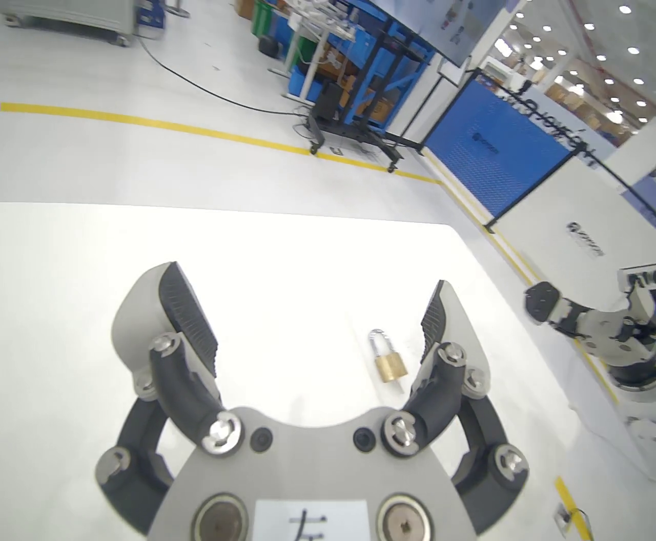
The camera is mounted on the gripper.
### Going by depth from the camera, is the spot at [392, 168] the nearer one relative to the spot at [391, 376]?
No.

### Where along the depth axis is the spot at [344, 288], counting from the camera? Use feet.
1.3 ft.

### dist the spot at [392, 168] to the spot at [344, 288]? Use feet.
8.4 ft.

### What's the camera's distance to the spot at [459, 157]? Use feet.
10.0 ft.

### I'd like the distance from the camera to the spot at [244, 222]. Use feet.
1.3 ft.

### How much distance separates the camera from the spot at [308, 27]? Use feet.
8.3 ft.

